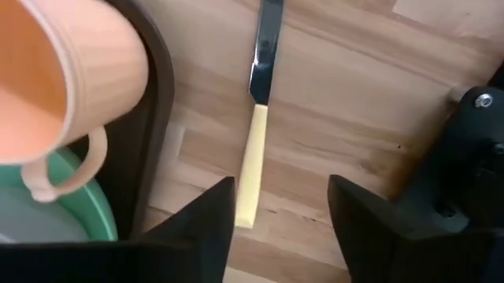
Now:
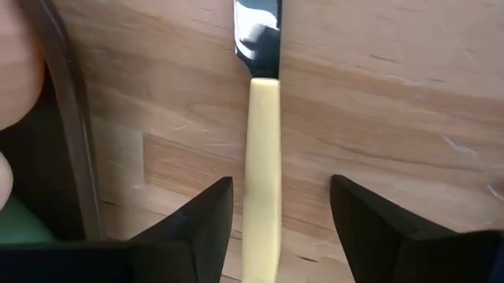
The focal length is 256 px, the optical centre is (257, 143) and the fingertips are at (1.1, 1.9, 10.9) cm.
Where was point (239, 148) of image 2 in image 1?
[240, 140]
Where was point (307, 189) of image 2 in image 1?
[276, 165]
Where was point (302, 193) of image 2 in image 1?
[274, 167]
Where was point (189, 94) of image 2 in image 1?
[218, 109]
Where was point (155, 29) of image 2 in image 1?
[205, 74]
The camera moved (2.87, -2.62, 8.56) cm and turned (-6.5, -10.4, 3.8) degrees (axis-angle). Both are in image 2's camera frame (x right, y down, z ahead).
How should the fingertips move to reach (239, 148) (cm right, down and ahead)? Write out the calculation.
Same point in image 1: (240, 140)
Lens distortion: small
With the camera's turn undone = (240, 140) rotated by (6.5, 10.4, -3.8) degrees = (286, 110)
Disparity in x = 286 - 239 = 47 px
Pixels from centre = 286 - 257 = 29 px
Depth = (focal length * move right - pixels from centre * move ahead) / disparity = (256 * 2.87 - 29 * 8.56) / 47 = (734.72 - 248.24) / 47 = 486.48 / 47 = 10.4 cm
Right of the camera = (x - centre x) * depth / focal length = (239 - 257) * 10.4 / 256 = -0.7 cm
Down from the camera = (y - centre y) * depth / focal length = (148 - 143) * 10.4 / 256 = 0.2 cm
Offset = (right, down, depth) - fingertips = (-0.7, 0.2, 10.4) - (1.1, 1.9, 10.9) = (-1.8, -1.7, -0.5) cm
Between the fingers? maybe
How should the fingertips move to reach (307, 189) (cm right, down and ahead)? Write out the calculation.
Same point in image 1: (276, 165)
Lens distortion: small
With the camera's turn undone = (276, 165) rotated by (6.5, 10.4, -3.8) degrees = (324, 133)
Disparity in y = 133 - 189 = -56 px
Pixels from centre = 133 - 143 = -10 px
Depth = (focal length * move down - pixels from centre * move ahead) / disparity = (256 * (-2.62) - (-10) * 8.56) / (-56) = (-670.72 - (-85.6)) / (-56) = -585.12 / (-56) = 10.4 cm
Right of the camera = (x - centre x) * depth / focal length = (307 - 257) * 10.4 / 256 = 2.0 cm
Down from the camera = (y - centre y) * depth / focal length = (189 - 143) * 10.4 / 256 = 1.9 cm
Offset = (right, down, depth) - fingertips = (2.0, 1.9, 10.4) - (1.1, 1.9, 10.9) = (0.9, 0.0, -0.5) cm
Between the fingers? yes
